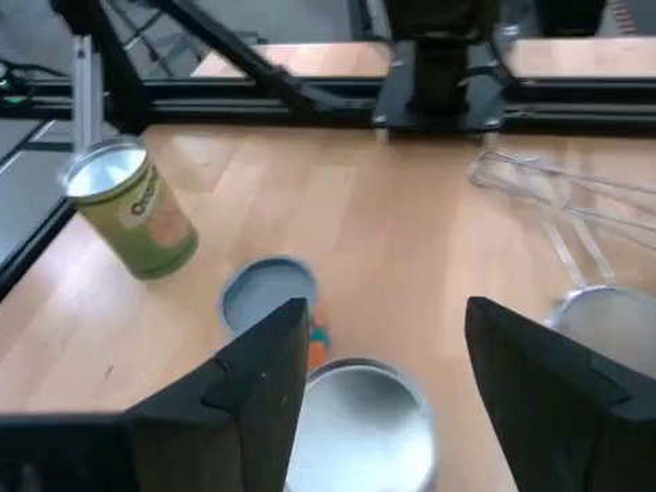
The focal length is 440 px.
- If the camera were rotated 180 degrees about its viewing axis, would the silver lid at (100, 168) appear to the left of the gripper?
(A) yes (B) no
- B
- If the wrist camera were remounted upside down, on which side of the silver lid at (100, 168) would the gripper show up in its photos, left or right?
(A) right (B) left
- B
